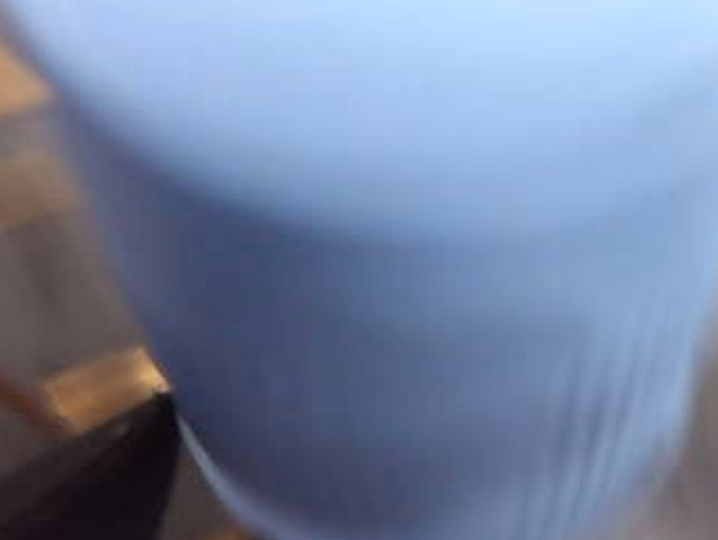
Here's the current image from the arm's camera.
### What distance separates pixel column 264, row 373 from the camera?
0.205 m

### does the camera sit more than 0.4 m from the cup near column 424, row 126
no

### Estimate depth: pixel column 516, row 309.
0.209 m

